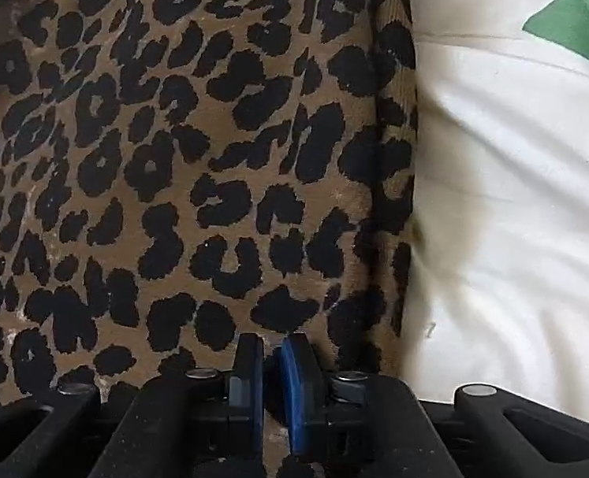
### How far off is the spot at pixel <441, 75> from whoever took this picture? No need to be exact. Spell it out.
eight inches

### Find the depth of the spot at pixel <11, 154>. No need to be exact. Spell it out.
ten inches

### If I'm looking through this camera, how far away is the spot at pixel <15, 165>? No need to be exact. Spell it out.
ten inches

